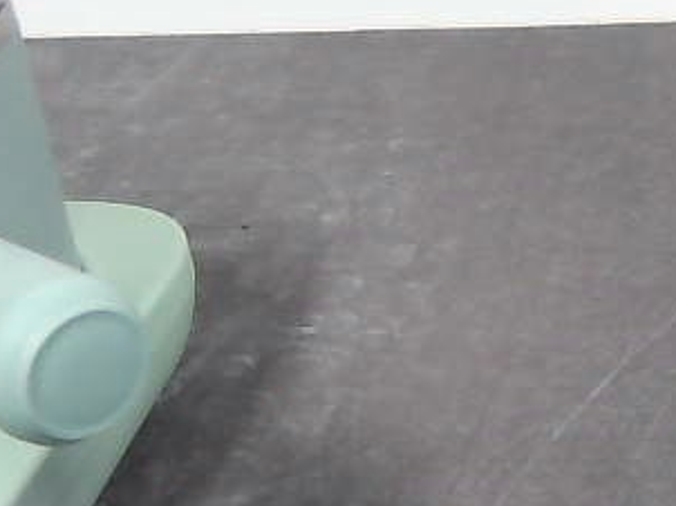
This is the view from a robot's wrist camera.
> Is the surface at (79,45) in excess of 32 cm from the lens?
yes
> ok so the surface at (612,280) and the surface at (468,61), which one is further away from the camera in this shot
The surface at (468,61) lies farther out.
> What depth would a depth sensor at the camera report for the surface at (486,63)? Round it.
64 cm or so.
> Compare the surface at (672,27) with the surface at (645,386): which one is closer to the camera?
That would be the surface at (645,386).
> How far away from the viewer does the surface at (251,19) sit? Round it.
I'd estimate 73 cm.
> Calculate the distance from the surface at (645,386) to the surface at (468,61). Round it.
It comes to 35 cm.
